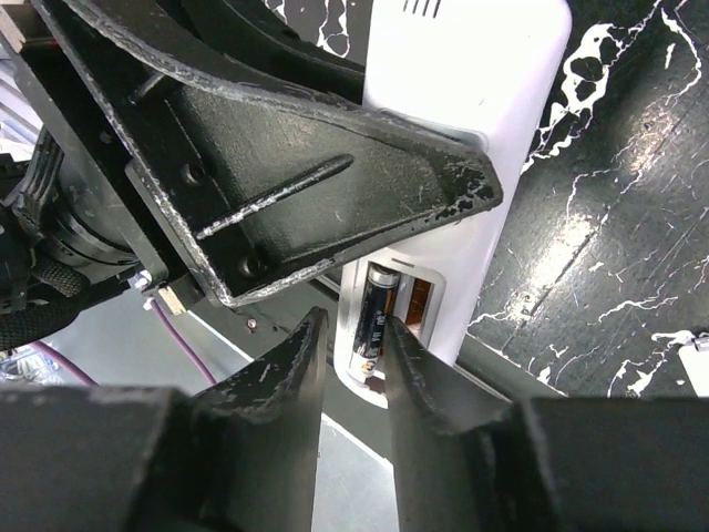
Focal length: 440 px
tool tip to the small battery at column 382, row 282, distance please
about 2.3 cm

